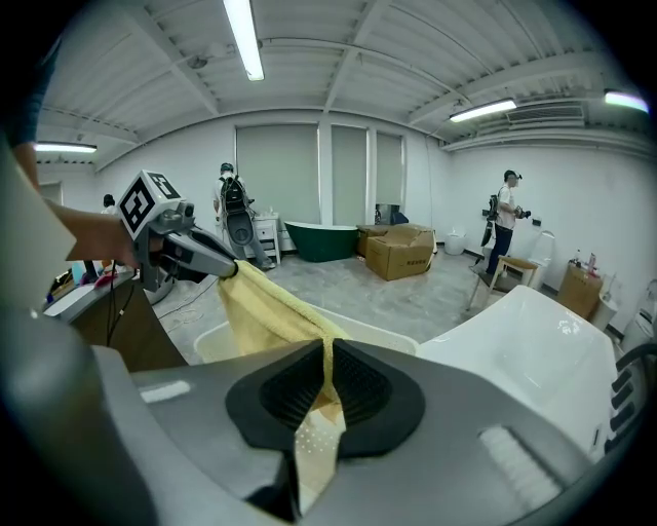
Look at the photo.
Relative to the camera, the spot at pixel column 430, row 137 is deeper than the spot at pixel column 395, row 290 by 105 centimeters.
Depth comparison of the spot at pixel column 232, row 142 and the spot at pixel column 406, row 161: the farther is the spot at pixel column 406, row 161.
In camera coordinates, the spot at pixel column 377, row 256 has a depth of 220 centimeters.
